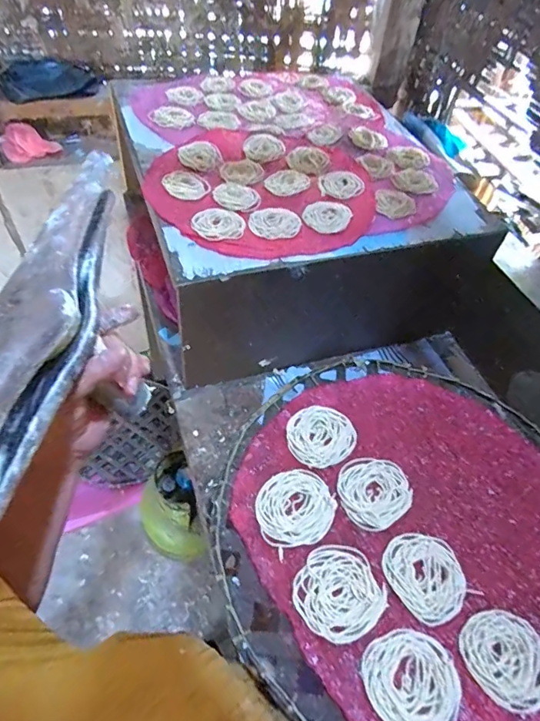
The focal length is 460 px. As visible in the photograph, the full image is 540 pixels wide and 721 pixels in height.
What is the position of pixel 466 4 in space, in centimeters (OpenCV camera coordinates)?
(41.9, -75.8, 98.0)

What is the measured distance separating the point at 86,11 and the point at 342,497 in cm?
117.8

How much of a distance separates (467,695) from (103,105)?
1.23 metres

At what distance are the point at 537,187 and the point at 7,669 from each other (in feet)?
4.23

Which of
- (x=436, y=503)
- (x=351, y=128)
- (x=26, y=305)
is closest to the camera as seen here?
(x=26, y=305)

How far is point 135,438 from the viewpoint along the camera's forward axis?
4.995 ft

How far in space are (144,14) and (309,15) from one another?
15.49 inches

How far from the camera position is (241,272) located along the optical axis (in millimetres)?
604

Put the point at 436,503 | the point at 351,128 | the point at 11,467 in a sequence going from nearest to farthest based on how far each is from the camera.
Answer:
the point at 11,467 < the point at 436,503 < the point at 351,128

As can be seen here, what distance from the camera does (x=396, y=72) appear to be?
3.876ft

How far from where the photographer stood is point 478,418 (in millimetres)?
530

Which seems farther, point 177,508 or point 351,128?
point 177,508

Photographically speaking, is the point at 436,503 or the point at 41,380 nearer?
the point at 41,380

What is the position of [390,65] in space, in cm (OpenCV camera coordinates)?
(30.6, -74.9, 116.8)

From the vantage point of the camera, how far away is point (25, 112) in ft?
3.38

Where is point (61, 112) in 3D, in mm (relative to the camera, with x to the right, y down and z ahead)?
(-484, -576, 1070)

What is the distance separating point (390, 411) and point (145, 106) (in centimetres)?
71.9

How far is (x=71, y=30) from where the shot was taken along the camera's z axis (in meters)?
1.04

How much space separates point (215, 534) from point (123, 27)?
3.841 ft

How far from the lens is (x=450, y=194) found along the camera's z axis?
75.9 centimetres

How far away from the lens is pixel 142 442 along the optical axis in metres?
1.51

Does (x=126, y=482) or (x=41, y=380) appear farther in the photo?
(x=126, y=482)

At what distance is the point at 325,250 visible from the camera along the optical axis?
0.65 m
